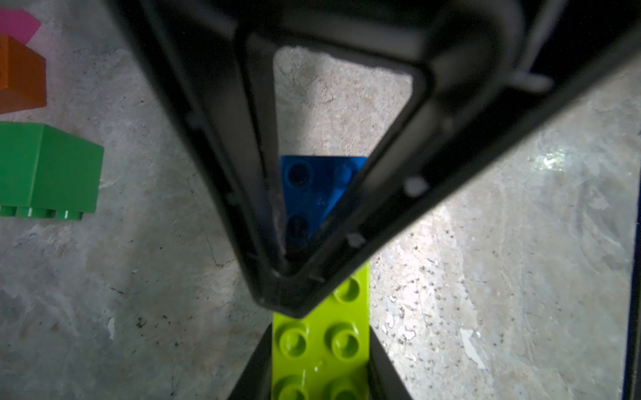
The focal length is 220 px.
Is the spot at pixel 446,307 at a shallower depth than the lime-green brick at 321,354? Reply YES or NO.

NO

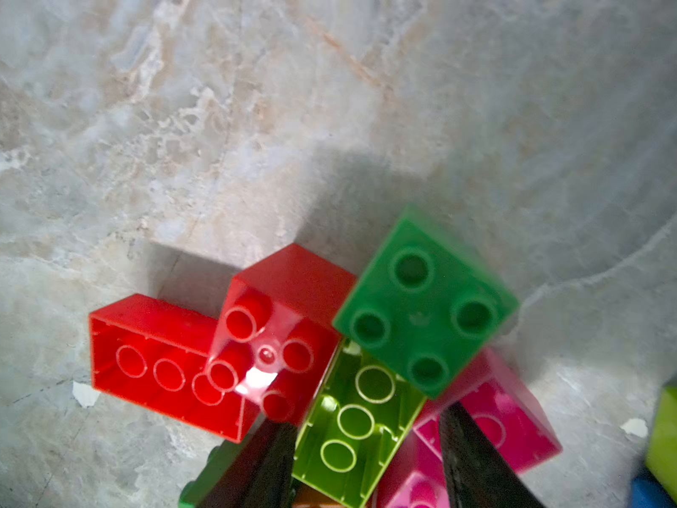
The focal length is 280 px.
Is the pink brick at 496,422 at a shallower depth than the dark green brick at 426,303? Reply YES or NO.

NO

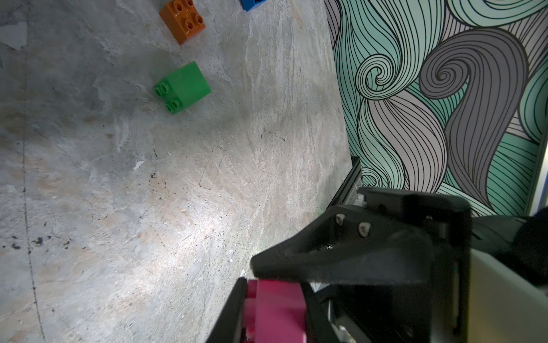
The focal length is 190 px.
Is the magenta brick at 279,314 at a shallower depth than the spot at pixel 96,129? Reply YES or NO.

YES

